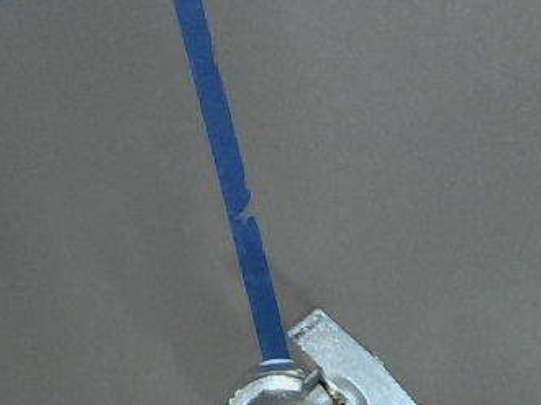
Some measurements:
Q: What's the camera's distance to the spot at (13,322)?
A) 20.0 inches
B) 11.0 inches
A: B
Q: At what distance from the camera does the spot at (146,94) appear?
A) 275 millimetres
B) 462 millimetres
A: A
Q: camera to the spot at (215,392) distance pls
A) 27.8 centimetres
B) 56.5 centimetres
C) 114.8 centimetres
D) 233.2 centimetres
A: A
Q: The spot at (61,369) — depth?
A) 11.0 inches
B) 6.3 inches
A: A
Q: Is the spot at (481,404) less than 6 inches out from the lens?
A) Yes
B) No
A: B
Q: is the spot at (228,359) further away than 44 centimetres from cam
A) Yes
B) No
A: B
